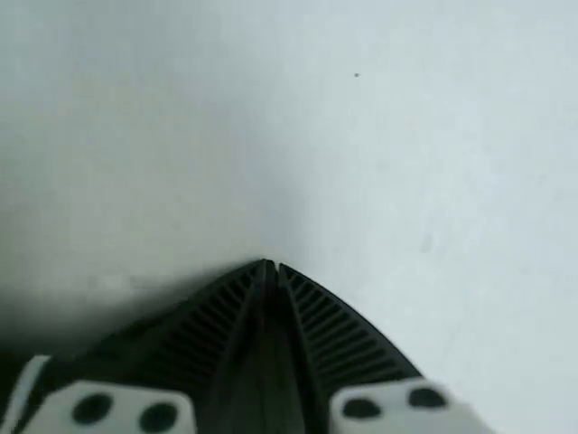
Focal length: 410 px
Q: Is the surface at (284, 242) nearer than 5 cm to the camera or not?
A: no
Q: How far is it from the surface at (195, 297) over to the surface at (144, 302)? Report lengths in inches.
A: roughly 0.8 in
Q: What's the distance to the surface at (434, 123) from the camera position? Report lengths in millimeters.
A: roughly 115 mm
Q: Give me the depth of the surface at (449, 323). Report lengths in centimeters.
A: roughly 12.9 cm
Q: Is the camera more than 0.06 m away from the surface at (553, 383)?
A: yes
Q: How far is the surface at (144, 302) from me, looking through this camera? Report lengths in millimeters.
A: roughly 121 mm
